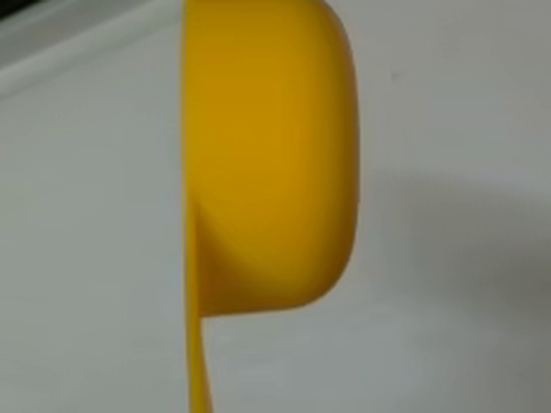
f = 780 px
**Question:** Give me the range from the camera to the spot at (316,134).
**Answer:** ~108 mm

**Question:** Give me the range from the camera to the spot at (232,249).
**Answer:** ~106 mm

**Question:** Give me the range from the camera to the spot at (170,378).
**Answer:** ~487 mm

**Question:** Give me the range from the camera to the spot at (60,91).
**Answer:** ~395 mm

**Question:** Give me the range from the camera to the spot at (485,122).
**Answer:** ~422 mm

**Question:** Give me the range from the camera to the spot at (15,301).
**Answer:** ~451 mm

